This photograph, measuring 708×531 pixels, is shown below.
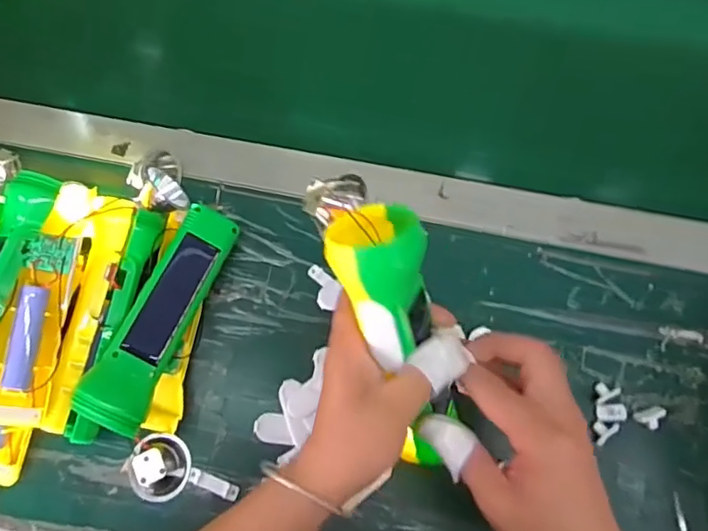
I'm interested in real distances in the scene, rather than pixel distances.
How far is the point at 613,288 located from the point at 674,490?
0.144 metres

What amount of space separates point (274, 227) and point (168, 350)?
0.129 meters

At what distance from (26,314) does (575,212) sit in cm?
41.8

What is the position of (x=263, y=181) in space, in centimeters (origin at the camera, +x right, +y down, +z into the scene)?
(-7.7, -7.1, 45.1)

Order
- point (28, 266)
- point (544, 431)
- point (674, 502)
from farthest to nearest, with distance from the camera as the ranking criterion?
point (674, 502)
point (28, 266)
point (544, 431)

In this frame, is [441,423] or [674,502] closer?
[441,423]

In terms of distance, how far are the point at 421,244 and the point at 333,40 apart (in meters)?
0.499

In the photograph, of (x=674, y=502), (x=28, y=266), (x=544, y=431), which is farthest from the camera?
(x=674, y=502)

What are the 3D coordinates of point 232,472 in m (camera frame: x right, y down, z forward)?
(-0.090, 0.149, 0.403)

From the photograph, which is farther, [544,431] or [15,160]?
[15,160]

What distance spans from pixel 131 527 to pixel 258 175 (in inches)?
10.88

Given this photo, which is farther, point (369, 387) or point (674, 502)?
point (674, 502)

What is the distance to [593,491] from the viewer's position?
0.308 meters

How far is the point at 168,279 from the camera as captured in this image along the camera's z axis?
0.379 m

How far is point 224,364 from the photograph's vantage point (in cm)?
41.5

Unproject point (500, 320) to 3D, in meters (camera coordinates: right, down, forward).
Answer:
(0.109, 0.040, 0.445)

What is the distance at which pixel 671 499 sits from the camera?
0.430 m

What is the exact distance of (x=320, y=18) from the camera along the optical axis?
683mm

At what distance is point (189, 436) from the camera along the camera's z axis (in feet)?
1.311

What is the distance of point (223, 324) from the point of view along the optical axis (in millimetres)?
422

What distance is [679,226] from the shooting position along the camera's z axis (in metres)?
0.474

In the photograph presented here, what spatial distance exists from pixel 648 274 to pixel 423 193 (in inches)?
7.09

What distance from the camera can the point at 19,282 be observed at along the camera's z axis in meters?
0.339
